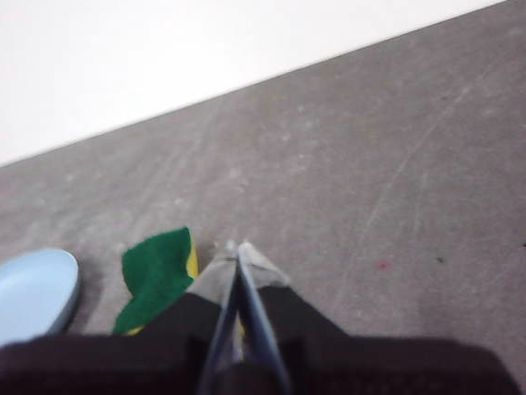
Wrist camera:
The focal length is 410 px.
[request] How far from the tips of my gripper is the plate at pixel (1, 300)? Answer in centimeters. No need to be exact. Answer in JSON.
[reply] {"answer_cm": 43}
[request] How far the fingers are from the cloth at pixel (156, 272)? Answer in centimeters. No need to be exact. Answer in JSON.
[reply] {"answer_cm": 22}
